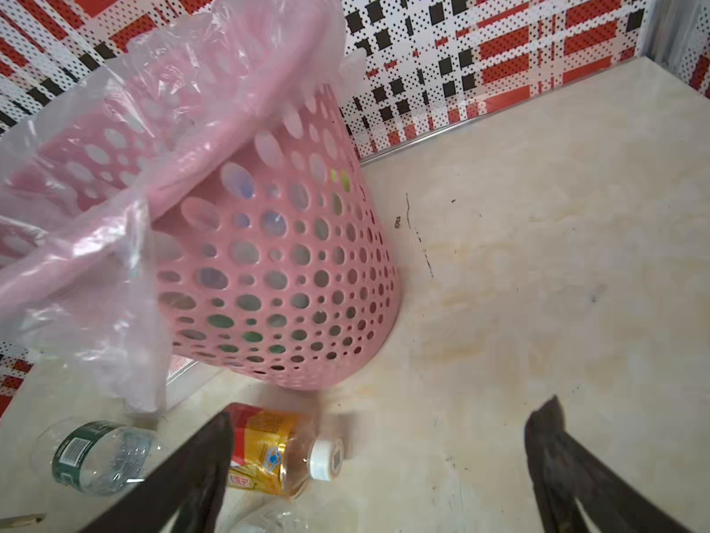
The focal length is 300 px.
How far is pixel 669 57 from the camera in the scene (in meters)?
0.39

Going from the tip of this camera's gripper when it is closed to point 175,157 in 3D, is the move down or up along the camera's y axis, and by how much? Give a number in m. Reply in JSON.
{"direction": "up", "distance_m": 0.087}

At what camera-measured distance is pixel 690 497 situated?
182mm

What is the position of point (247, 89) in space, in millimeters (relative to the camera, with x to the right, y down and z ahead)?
(-43, -66, 122)

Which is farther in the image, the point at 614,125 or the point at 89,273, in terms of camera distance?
the point at 614,125

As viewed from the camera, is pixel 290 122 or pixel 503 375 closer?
pixel 290 122

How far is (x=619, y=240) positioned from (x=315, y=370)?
0.32 m

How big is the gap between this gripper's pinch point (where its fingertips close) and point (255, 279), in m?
0.11

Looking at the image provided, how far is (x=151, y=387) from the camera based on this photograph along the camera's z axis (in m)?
0.16

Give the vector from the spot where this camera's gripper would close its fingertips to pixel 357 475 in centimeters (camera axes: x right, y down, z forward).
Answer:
(-0.3, 12.6, 17.6)

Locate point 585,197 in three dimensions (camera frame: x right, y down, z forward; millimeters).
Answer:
(263, -73, 321)

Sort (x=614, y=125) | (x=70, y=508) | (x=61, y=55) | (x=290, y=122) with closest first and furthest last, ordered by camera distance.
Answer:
(x=290, y=122), (x=614, y=125), (x=70, y=508), (x=61, y=55)

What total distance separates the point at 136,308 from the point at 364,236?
0.15 meters

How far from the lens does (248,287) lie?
0.17 meters

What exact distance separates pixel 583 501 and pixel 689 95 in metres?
0.51

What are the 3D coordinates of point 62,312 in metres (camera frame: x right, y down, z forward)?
(-0.114, 0.017, 0.125)

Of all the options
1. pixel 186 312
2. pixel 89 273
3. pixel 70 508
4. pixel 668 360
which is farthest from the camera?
pixel 70 508

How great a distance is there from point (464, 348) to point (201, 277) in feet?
0.79

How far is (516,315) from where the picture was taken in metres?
0.29

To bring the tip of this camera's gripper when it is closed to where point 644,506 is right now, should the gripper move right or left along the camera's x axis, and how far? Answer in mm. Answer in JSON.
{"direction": "right", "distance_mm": 52}

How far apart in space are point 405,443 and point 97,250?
0.850 feet

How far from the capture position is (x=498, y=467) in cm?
23.2

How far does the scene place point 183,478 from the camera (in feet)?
0.25

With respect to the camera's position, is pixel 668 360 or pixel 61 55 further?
pixel 61 55

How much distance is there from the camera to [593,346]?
24.7 centimetres

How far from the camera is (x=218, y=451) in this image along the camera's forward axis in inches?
3.55

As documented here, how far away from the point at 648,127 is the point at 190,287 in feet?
1.64
